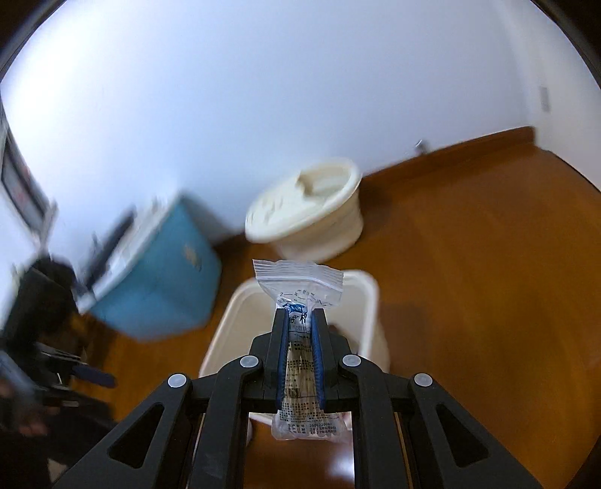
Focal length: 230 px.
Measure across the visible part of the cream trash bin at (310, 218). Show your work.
True size ≈ 29.3 cm
Edge pixels: (260, 242), (358, 193)
Apparent size = √((358 - 260)² + (242 - 193)²) = 110 px
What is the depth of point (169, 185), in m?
0.796
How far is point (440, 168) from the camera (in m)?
0.727
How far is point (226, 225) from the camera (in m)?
0.955
